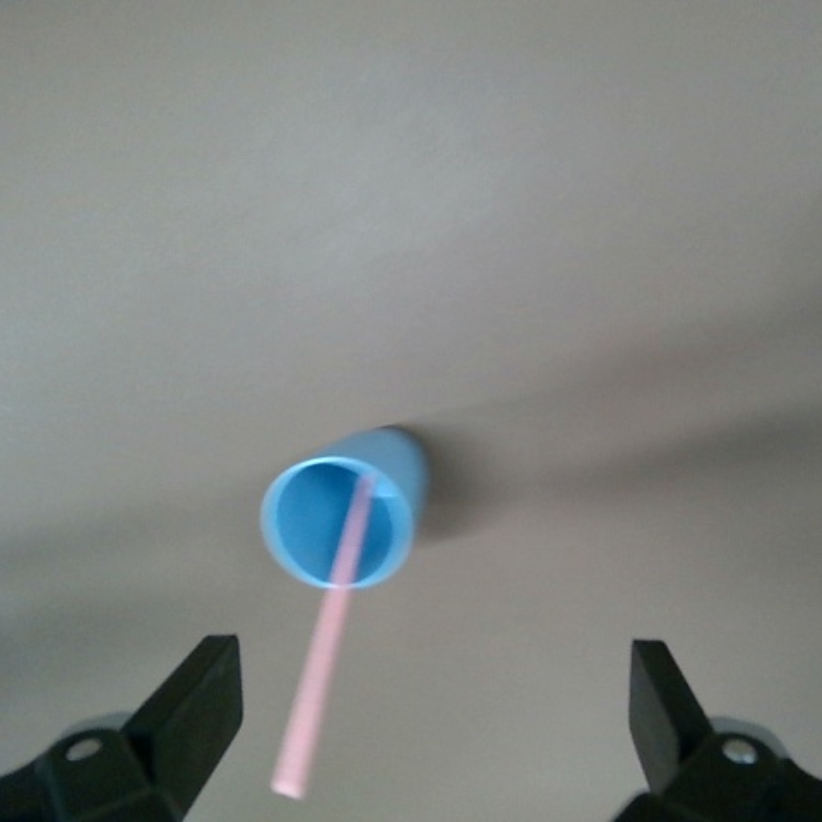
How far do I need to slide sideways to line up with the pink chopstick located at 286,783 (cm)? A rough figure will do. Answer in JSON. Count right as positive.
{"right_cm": -7}
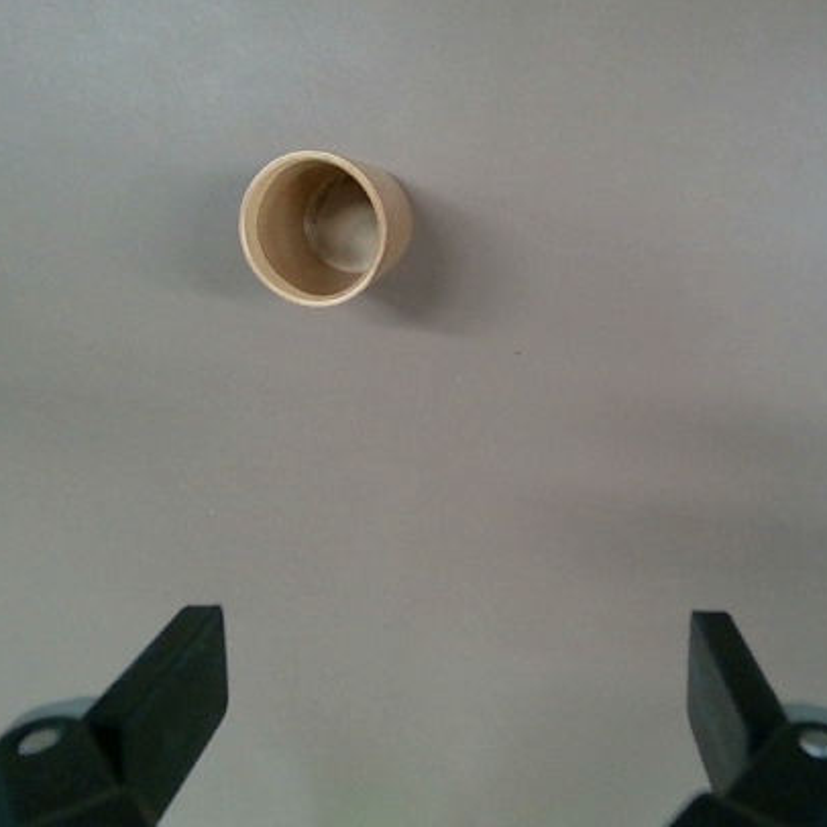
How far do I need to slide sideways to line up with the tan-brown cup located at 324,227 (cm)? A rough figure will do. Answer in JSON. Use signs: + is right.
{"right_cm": -12}
